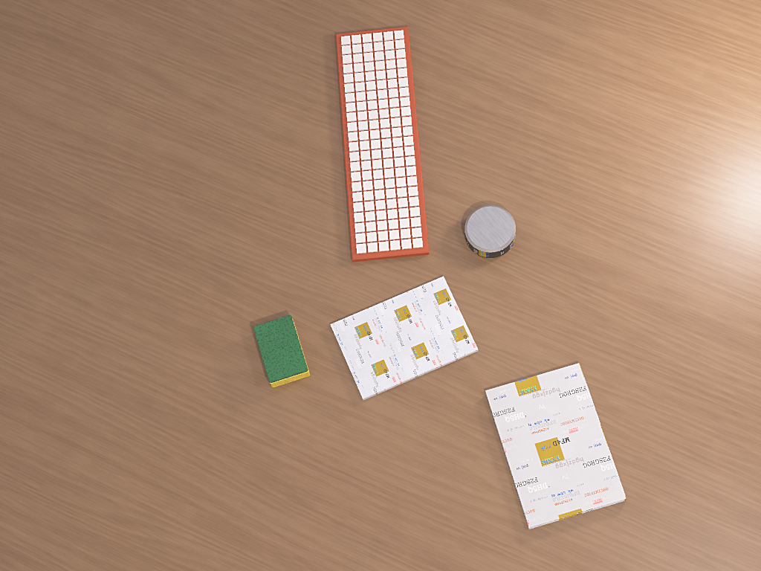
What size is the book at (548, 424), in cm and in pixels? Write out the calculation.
True size ≈ 23.3 cm
Edge pixels: (533, 376), (577, 514)
Size in pixels = √((577 − 533)² + (514 − 376)²) = 145 px
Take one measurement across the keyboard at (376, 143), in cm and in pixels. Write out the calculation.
True size ≈ 12.8 cm
Edge pixels: (344, 147), (418, 140)
Size in pixels = √((418 − 344)² + (147 − 140)²) = 74 px
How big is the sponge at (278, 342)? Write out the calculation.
True size ≈ 10.7 cm
Edge pixels: (271, 320), (290, 381)
Size in pixels = √((290 − 271)² + (381 − 320)²) = 64 px
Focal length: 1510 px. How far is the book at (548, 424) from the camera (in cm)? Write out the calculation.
Depth = focal length × true size ÷ size in pixels = 1510 × 23.3 ÷ 145 = 242.6 cm
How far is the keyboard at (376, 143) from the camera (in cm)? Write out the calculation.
Depth = focal length × true size ÷ size in pixels = 1510 × 12.8 ÷ 74 = 261.2 cm
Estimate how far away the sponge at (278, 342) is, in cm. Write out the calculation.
Depth = focal length × true size ÷ size in pixels = 1510 × 10.7 ÷ 64 = 252.5 cm
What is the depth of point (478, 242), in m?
2.504
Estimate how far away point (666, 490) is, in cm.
237.1
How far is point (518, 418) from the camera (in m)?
2.415
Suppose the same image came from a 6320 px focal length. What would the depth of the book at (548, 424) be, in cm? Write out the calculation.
Depth = focal length × true size ÷ size in pixels = 6320 × 23.3 ÷ 145 = 1015.6 cm
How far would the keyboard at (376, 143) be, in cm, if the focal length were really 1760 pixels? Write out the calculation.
Depth = focal length × true size ÷ size in pixels = 1760 × 12.8 ÷ 74 = 304.4 cm
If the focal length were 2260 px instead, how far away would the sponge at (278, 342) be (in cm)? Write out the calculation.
Depth = focal length × true size ÷ size in pixels = 2260 × 10.7 ÷ 64 = 377.8 cm
